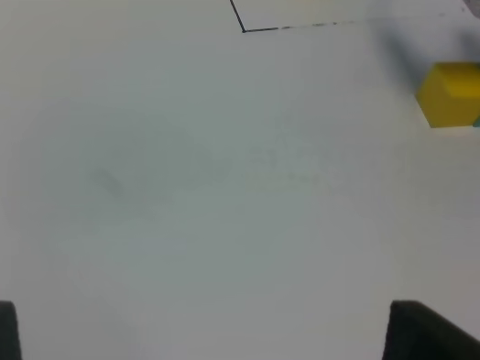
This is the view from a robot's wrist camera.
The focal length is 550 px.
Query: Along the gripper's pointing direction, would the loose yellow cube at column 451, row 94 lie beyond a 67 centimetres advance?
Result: No.
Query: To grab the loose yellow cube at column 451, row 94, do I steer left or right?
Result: right
